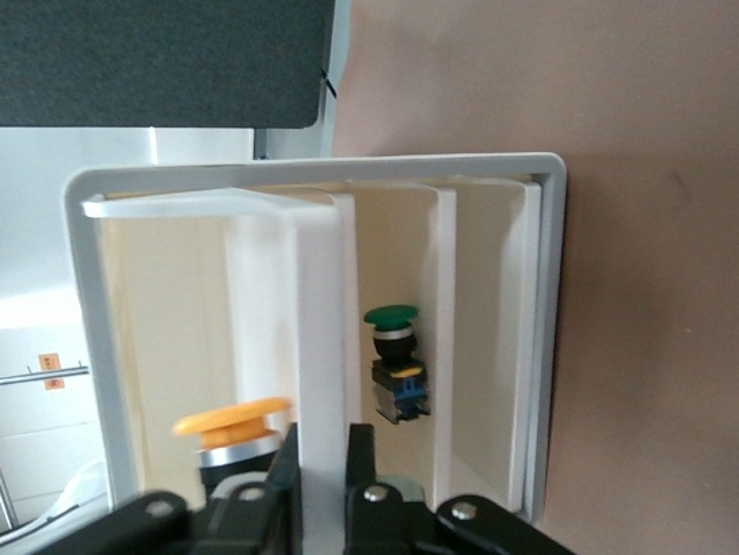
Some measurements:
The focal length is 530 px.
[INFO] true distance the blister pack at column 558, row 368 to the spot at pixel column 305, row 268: no blister pack in view
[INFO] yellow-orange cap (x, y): column 233, row 419
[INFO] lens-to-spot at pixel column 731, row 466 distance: 265mm
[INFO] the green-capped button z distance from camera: 363mm
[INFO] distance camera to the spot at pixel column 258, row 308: 247mm
